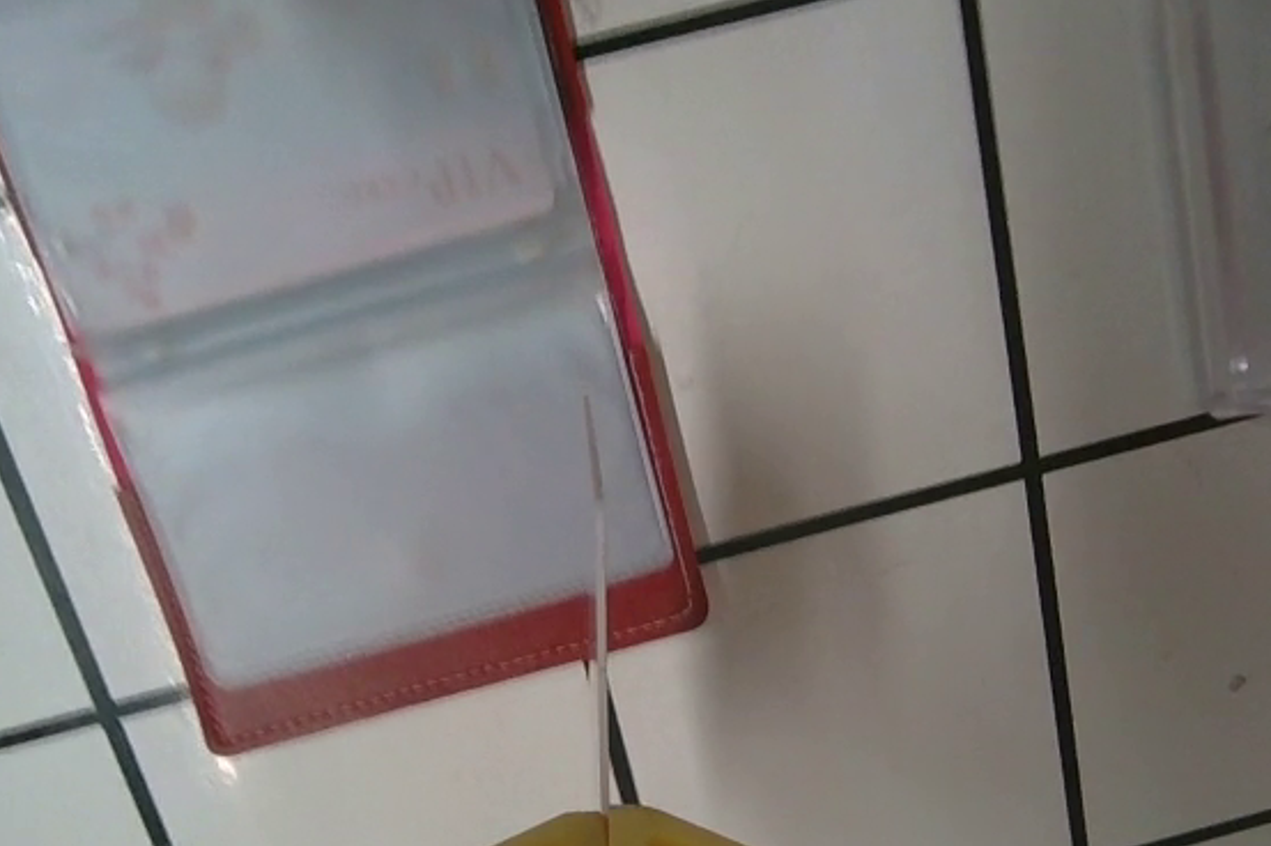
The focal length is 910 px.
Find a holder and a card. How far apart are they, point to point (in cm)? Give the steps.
Holder: pixel (332, 306), depth ≈ 16.5 cm
Card: pixel (598, 587), depth ≈ 18.0 cm
Offset across the image ≈ 7.1 cm
Depth offset = 18.0 - 16.5 = 1.5 cm
Distance = √(offset across the image² + depth offset²) = √(7.1² + 1.5²) = 7.3 cm
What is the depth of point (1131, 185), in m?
0.18
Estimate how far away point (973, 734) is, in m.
0.20
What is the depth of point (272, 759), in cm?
19.2
